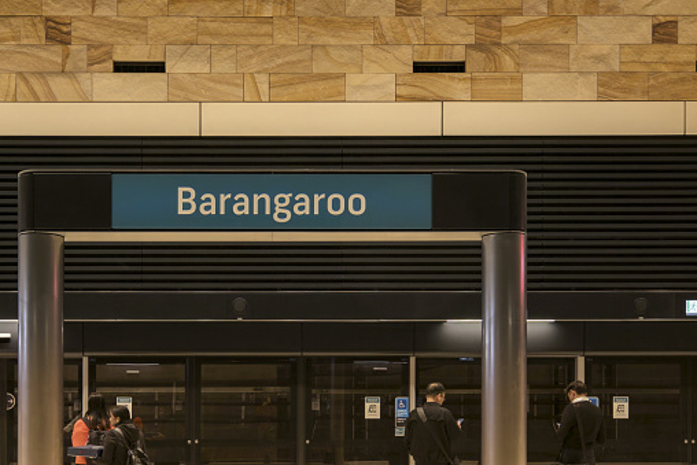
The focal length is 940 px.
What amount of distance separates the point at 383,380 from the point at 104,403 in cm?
309

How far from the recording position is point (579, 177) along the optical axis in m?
10.7

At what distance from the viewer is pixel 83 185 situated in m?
5.42

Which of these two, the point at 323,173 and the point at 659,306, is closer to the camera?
the point at 323,173

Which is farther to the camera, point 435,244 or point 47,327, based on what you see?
point 435,244

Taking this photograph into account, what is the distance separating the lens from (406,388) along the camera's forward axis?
34.1ft

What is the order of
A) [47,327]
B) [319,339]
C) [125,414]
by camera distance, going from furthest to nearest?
[319,339] > [125,414] > [47,327]

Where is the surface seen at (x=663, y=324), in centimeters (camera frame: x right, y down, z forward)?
(341, 101, 1040)

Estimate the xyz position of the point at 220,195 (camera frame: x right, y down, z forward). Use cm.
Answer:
(-75, -21, 545)

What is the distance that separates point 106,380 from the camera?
33.3 ft

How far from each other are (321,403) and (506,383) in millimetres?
5076

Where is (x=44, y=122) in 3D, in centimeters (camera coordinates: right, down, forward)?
(-341, -123, 1036)

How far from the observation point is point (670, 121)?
10.8 metres

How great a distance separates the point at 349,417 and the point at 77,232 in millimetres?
5569

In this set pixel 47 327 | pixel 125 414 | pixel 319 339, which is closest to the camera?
pixel 47 327

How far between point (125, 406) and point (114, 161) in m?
2.96

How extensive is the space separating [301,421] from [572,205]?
153 inches

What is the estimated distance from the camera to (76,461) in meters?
8.90

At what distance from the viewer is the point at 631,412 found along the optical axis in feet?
34.7

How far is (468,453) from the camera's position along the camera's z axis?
35.3 feet

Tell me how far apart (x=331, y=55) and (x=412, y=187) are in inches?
214

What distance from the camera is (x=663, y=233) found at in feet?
35.2
